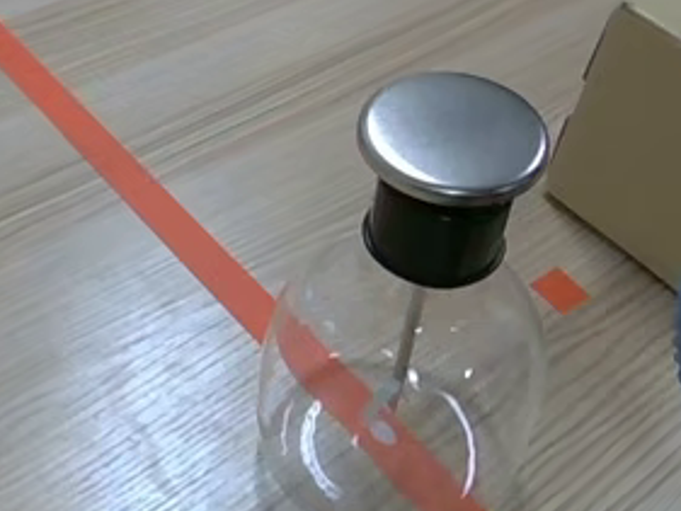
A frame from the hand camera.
how far away is the surface at [93, 328] from the surface at [381, 340]
Report lengths in millimeters. Return JSON.
=> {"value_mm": 148}
How far is the surface at [253, 461] from where the picture was taken in millimeters? Return JSON.
=> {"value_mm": 351}
Find the distance between the surface at [163, 185] and the surface at [253, 461]. Report lengths in millimeters. Return JSON.
=> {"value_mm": 149}
The surface at [83, 359] and the surface at [381, 340]: which is further from the camera? Return JSON.
=> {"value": "surface at [83, 359]"}
Depth reading at the surface at [3, 238] in millimeters? Return JSON.
=> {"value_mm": 405}
Depth reading at the surface at [175, 337] in millimeters? Return JSON.
=> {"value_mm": 382}
Give the depth of the surface at [163, 185] relative to the camera. Report lengths in millimeters. Return JSON.
=> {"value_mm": 440}
